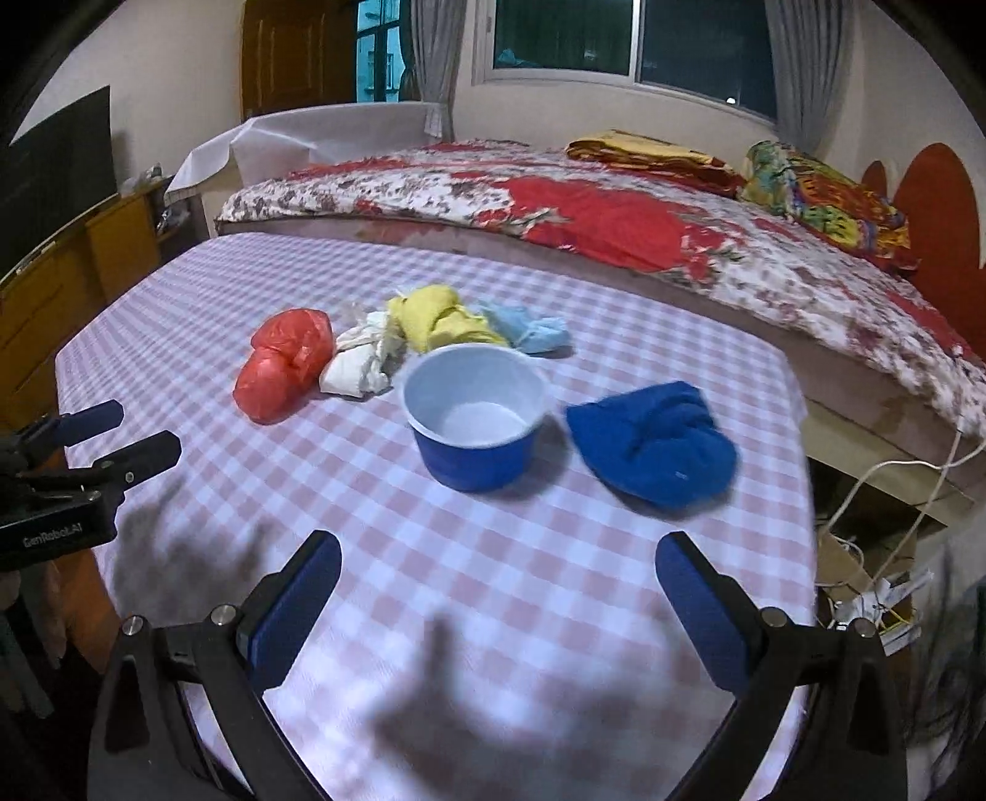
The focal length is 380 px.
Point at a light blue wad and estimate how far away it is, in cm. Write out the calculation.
Position in the image: (530, 327)
Edge pixels: (488, 320), (572, 344)
Size in the image = sqrt((572 - 488)**2 + (344 - 320)**2) = 87 px
Real size ~ 7.1 cm
Distance = focal length * real size / size in the image = 380 * 7.1 / 87 = 31.0 cm
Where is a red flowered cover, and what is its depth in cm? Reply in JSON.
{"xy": [617, 222], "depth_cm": 41.7}
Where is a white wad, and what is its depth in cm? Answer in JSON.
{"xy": [361, 364], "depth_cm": 26.6}
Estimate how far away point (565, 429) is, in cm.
25.2
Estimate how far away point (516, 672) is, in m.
0.144
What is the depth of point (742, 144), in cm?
116.7
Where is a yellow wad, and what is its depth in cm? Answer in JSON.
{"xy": [438, 324], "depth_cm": 27.4}
